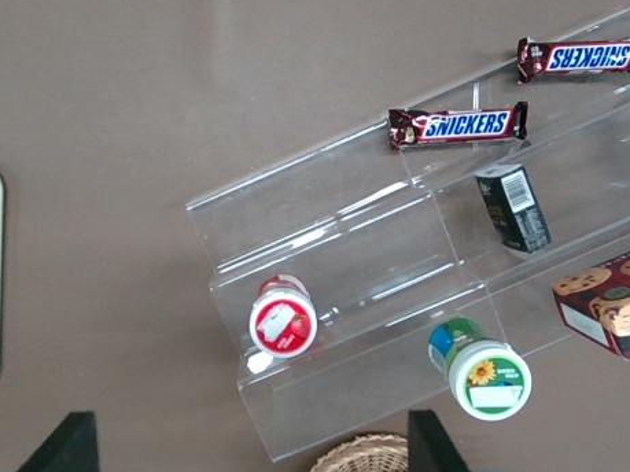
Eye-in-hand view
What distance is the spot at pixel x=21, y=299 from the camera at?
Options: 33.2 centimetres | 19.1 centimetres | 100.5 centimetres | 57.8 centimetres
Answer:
57.8 centimetres
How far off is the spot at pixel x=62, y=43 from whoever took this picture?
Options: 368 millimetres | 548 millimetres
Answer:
548 millimetres
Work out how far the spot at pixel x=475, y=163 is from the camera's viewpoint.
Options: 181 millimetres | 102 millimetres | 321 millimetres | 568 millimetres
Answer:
568 millimetres
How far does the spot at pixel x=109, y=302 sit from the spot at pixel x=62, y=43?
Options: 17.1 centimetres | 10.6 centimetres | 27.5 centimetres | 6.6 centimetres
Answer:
27.5 centimetres
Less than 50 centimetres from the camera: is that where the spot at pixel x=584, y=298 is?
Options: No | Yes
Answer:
Yes
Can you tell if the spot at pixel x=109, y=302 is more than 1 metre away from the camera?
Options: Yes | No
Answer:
No
